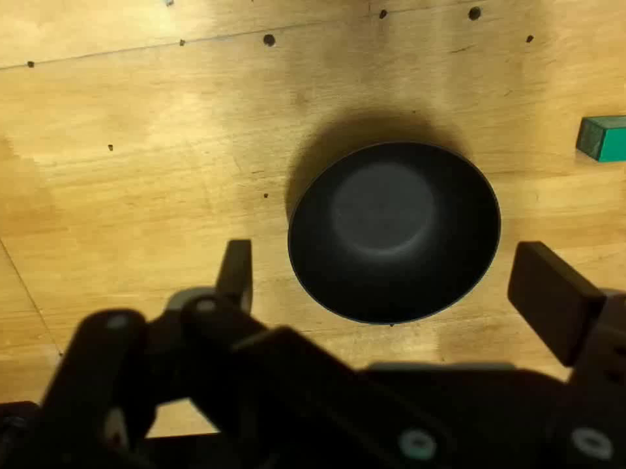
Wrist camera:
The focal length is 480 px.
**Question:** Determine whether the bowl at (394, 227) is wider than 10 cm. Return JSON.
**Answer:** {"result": true}

